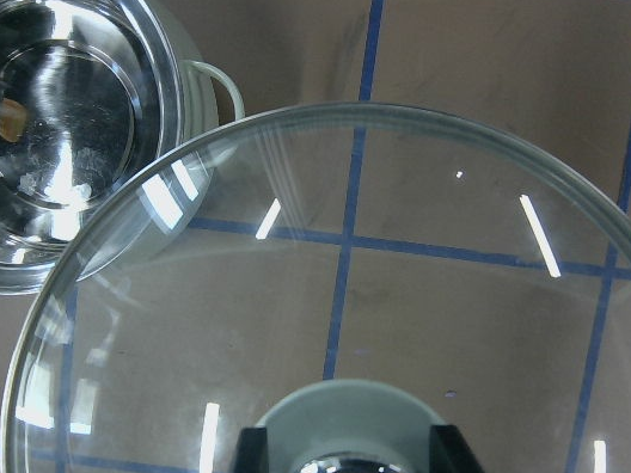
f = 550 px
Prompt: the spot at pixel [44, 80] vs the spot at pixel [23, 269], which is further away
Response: the spot at pixel [44, 80]

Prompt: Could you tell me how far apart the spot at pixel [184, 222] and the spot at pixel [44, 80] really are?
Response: ~29.1 centimeters

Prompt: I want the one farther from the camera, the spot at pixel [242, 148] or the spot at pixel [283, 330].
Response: the spot at pixel [283, 330]

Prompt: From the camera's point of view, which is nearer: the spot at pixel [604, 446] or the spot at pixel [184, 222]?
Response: the spot at pixel [184, 222]

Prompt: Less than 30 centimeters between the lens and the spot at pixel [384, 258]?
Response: no

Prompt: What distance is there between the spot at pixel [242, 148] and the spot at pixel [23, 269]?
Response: ~24.5 centimeters

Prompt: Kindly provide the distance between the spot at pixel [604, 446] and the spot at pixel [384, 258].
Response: ~26.7 centimeters

